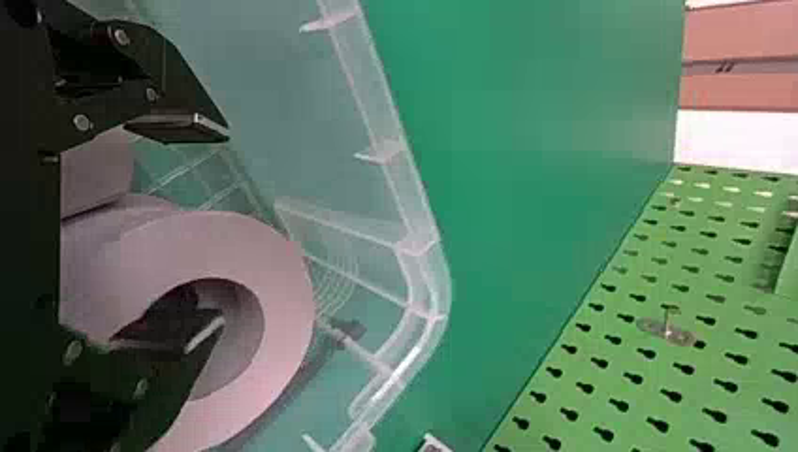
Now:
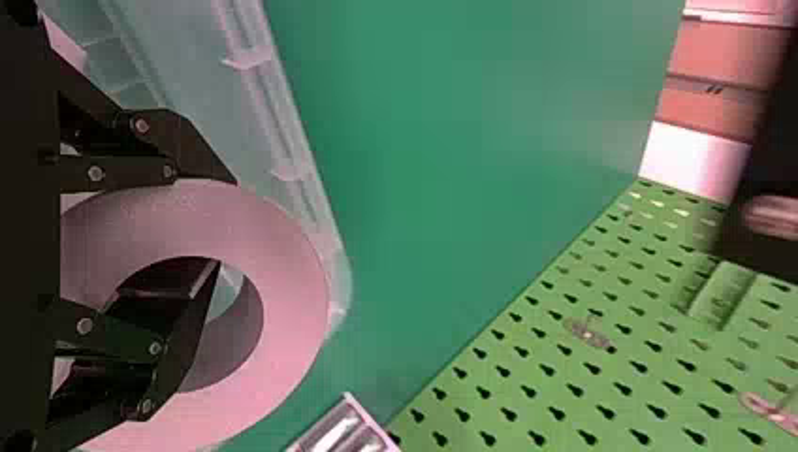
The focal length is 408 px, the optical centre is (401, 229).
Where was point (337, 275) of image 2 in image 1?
[437, 273]
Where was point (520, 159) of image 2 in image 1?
[560, 157]
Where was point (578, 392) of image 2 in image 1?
[676, 397]
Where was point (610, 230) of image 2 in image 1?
[660, 221]
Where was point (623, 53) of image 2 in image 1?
[639, 38]
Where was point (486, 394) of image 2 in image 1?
[573, 415]
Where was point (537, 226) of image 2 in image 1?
[587, 227]
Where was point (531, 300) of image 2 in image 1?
[596, 306]
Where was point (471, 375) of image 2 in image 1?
[551, 397]
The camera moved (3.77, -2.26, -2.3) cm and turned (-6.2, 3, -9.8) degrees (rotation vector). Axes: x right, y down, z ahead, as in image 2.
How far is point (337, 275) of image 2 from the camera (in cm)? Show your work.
Match in image 1: (437, 273)
Lens distortion: small
Without the rotation = (437, 273) rotated by (6.2, -3, 9.8) degrees = (411, 232)
Parallax in x = 411 - 337 = 74 px
Pixels from centre = 411 - 401 = 10 px
Depth = (focal length · move right - pixels from centre · move ahead) / parallax = (408 · 3.77 - 10 · (-2.3)) / 74 = (1538.16 - (-23)) / 74 = 1561.16 / 74 = 21.1 cm
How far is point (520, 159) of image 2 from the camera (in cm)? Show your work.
Match in image 1: (560, 157)
Lens distortion: small
Without the rotation = (560, 157) rotated by (6.2, -3, 9.8) degrees = (553, 139)
Parallax in x = 553 - 520 = 33 px
Pixels from centre = 553 - 401 = 152 px
Depth = (focal length · move right - pixels from centre · move ahead) / parallax = (408 · 3.77 - 152 · (-2.3)) / 33 = (1538.16 - (-349.6)) / 33 = 1887.76 / 33 = 57.2 cm
